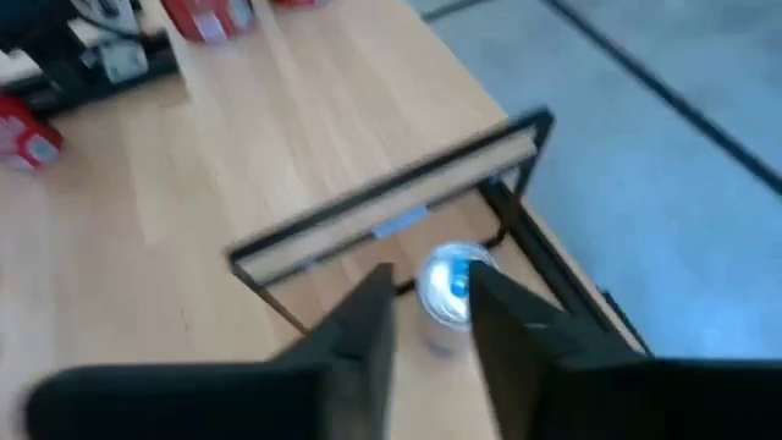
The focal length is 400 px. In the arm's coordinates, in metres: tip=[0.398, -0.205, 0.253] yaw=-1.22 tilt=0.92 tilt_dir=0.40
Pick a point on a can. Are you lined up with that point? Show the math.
Can: pixel (450, 284)
Where the gripper would land if lowered straight down: (423, 407)
Error right in the image ≈ 0.018 m
Error up in the image ≈ 0.051 m
Image right, in the arm's axes = (cos(yaw), sin(yaw)) = (cos(-1.22), sin(-1.22)) = (0.344, -0.939)
Image up, in the arm's axes = (-sin(yaw), cos(yaw)) = (0.939, 0.344)
Move = error right × image right + error up × image up = 0.018 × (0.344, -0.939) + 0.051 × (0.939, 0.344) = (0.054, 0.001) m
Target = tip + move = (0.398, -0.205) + (0.054, 0.001) = (0.452, -0.204) m
Length of the move = √(0.054² + 0.001²) = 0.054 m
Lined up (within 0.02 m)? 0.054 ≥ 0.02, so no
